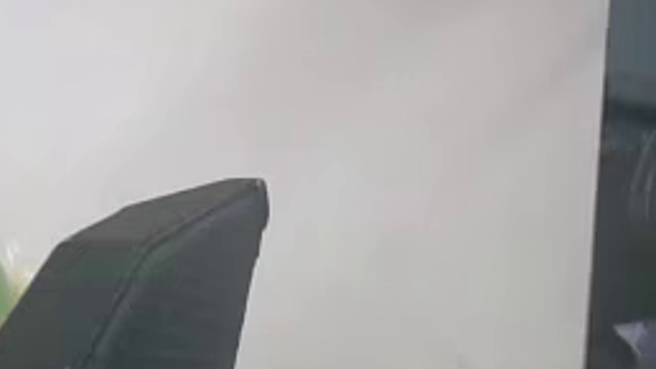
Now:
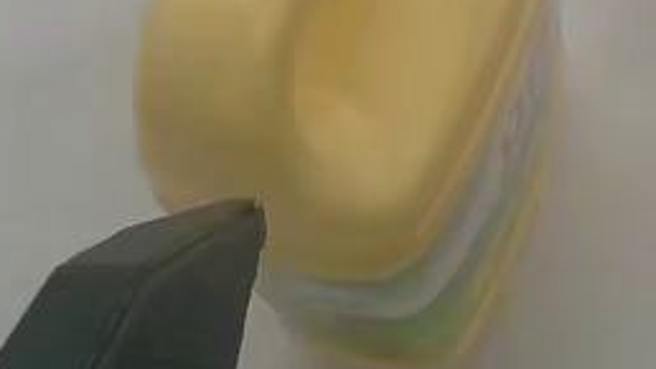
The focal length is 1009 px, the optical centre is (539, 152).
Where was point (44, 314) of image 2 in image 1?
on the gripper
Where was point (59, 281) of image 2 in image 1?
on the gripper
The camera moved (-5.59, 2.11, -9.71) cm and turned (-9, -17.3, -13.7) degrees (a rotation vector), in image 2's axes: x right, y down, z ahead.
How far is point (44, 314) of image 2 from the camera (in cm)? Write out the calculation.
In image 1: it moves with the camera, so can't triangulate
Depth ≈ 7.2 cm
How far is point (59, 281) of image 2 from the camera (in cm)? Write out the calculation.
In image 1: it moves with the camera, so can't triangulate
Depth ≈ 7.5 cm
